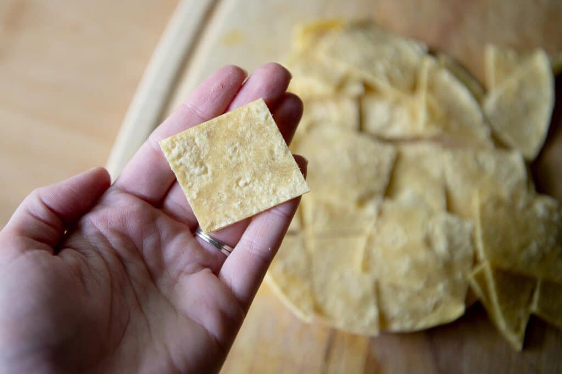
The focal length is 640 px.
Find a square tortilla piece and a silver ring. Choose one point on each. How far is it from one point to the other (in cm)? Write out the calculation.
Square tortilla piece: at (234, 166), depth ≈ 26.9 cm
Silver ring: at (214, 242), depth ≈ 27.8 cm
Offset across the image ≈ 3.4 cm
Depth offset = 27.8 − 26.9 = 0.9 cm
Distance = √(offset across the image² + depth offset²) = √(3.4² + 0.9²) = 3.5 cm
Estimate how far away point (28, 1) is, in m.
0.41
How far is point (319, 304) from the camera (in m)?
0.32
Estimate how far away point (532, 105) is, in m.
0.36
